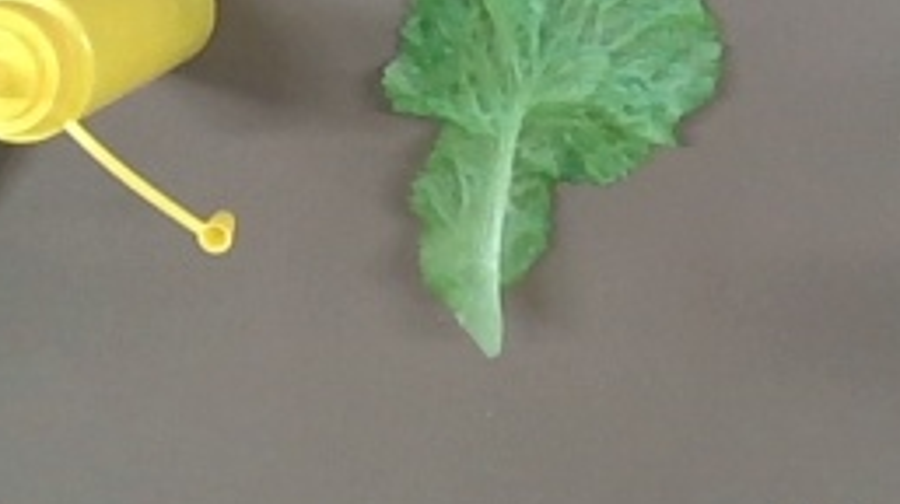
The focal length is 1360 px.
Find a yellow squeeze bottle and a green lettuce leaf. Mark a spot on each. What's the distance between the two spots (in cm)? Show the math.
Yellow squeeze bottle: pixel (54, 47), depth: about 38.7 cm
Green lettuce leaf: pixel (562, 47), depth: about 50.7 cm
Offset across the image: about 15.1 cm
Depth offset = 50.7 - 38.7 = 12.0 cm
Distance = sqrt(offset across the image^2 + depth offset^2) = sqrt(15.1^2 + 12.0^2) = 19.3 cm
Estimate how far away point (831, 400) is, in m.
0.542
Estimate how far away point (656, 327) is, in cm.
54.1
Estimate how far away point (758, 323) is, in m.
0.538
